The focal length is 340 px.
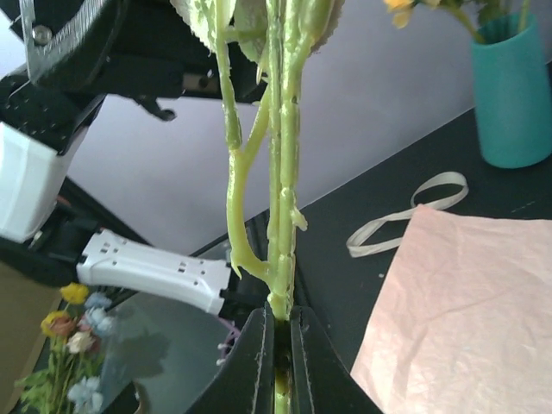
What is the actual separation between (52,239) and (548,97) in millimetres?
683

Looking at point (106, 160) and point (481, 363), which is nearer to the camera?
point (481, 363)

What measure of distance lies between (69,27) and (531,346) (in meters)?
0.491

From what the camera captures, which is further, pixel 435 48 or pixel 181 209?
pixel 181 209

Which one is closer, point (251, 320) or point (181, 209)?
point (251, 320)

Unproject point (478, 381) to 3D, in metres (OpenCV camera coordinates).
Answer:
(0.229, 0.194, 0.372)

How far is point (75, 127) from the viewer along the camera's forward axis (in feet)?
0.900

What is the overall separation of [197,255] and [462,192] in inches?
23.34

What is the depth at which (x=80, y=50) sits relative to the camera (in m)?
0.130

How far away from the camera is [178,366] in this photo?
2.052 feet

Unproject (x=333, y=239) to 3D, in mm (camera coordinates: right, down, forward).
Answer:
(115, 59, 637)

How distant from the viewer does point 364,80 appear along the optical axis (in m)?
0.669

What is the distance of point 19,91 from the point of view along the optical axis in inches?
10.02

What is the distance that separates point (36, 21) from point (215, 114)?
530 millimetres

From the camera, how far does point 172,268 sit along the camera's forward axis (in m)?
0.462

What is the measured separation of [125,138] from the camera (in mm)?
659

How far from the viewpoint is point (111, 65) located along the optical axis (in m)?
0.164
